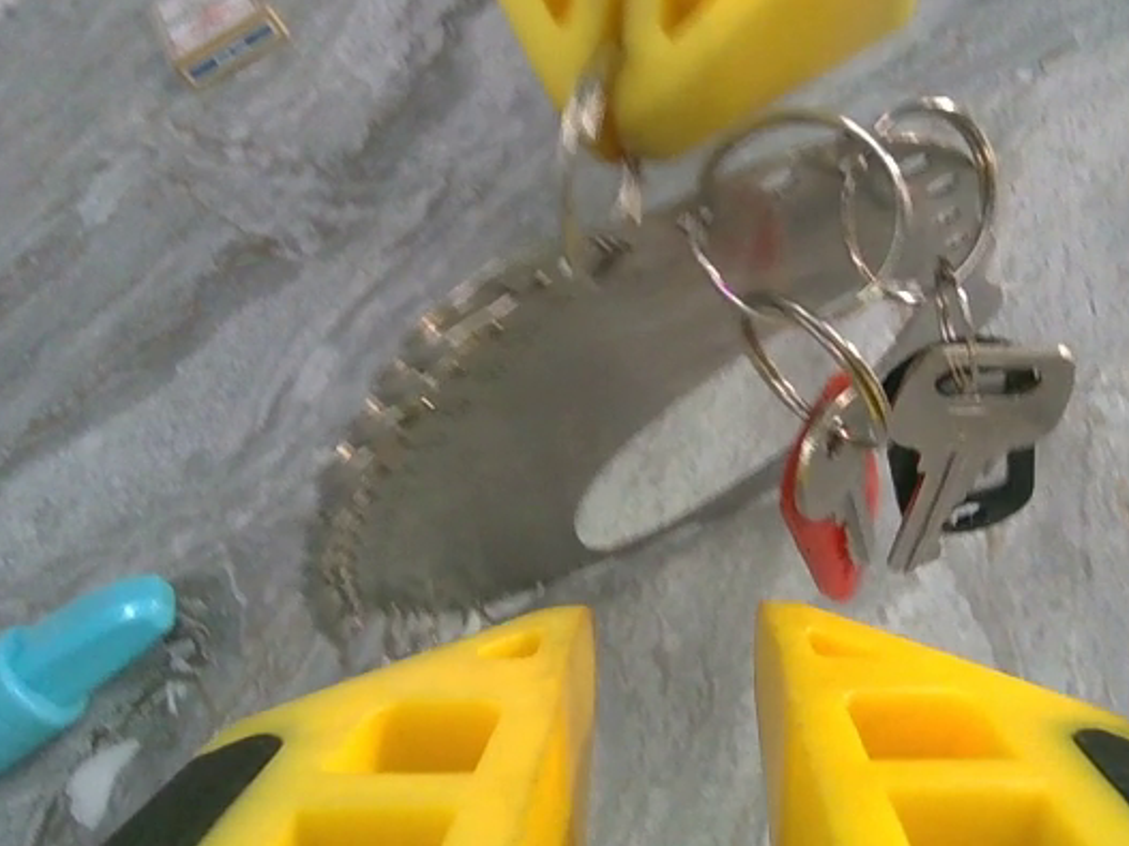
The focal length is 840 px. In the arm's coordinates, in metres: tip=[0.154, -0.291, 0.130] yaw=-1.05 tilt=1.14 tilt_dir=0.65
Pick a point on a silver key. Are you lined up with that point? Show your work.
Silver key: pixel (969, 420)
Spot straight below the gripper: (816, 818)
Gap right in the picture ≈ 0.040 m
Gap up in the picture ≈ 0.035 m
Picture right, in the arm's axes = (cos(yaw), sin(yaw)) = (cos(-1.05), sin(-1.05)) = (0.498, -0.867)
Picture up, in the arm's axes = (-sin(yaw), cos(yaw)) = (0.867, 0.498)
Move = gap right · picture right + gap up · picture up = 0.040 · (0.498, -0.867) + 0.035 · (0.867, 0.498) = (0.050, -0.017) m
Target = tip + move = (0.154, -0.291) + (0.050, -0.017) = (0.204, -0.308) m
Distance to move = √(0.050² + (-0.017)²) = 0.053 m
Lined up (within 0.02 m)? 0.053 ≥ 0.02, so no
